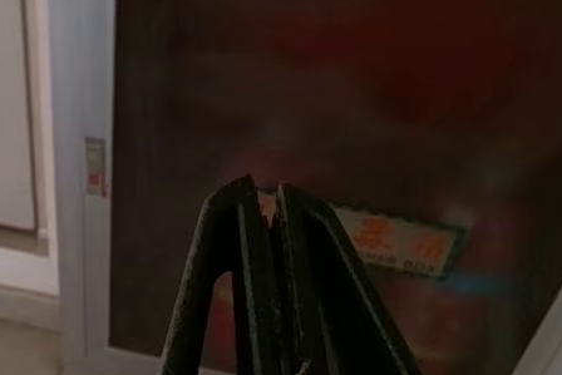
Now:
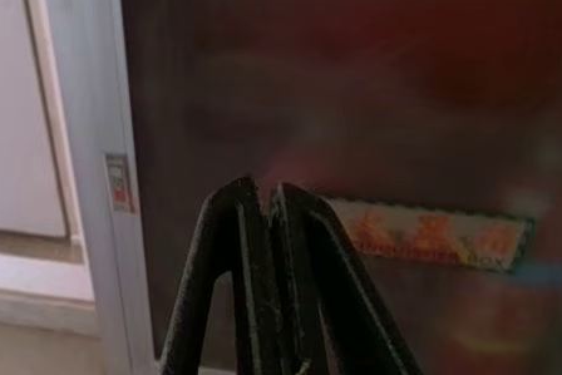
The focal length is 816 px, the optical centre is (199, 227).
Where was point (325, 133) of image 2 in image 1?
[286, 135]
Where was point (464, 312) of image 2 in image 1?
[398, 317]
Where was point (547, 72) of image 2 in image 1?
[481, 94]
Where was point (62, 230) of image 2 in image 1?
[31, 223]
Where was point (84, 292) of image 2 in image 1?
[47, 285]
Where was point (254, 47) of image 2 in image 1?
[230, 49]
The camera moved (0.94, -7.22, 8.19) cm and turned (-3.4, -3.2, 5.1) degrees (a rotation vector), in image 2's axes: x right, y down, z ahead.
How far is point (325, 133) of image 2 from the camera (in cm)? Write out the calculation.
In image 1: (286, 135)
Lens distortion: small
Without the rotation = (286, 135) rotated by (3.4, 3.2, -5.1) degrees = (322, 75)
Shift in y = 75 − 133 = -58 px
Pixels from centre = 75 − 227 = -152 px
Depth = (focal length × move down − pixels from centre × move ahead) / shift = (816 × (-7.22) − (-152) × 8.19) / (-58) = (-5891.52 − (-1244.88)) / (-58) = -4646.64 / (-58) = 80.1 cm
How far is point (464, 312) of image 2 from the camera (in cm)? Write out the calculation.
In image 1: (398, 317)
Lens distortion: small
Without the rotation = (398, 317) rotated by (3.4, 3.2, -5.1) degrees = (451, 249)
Shift in y = 249 − 312 = -63 px
Pixels from centre = 249 − 227 = 22 px
Depth = (focal length × move down − pixels from centre × move ahead) / shift = (816 × (-7.22) − 22 × 8.19) / (-63) = (-5891.52 − 180.18) / (-63) = -6071.7 / (-63) = 96.4 cm
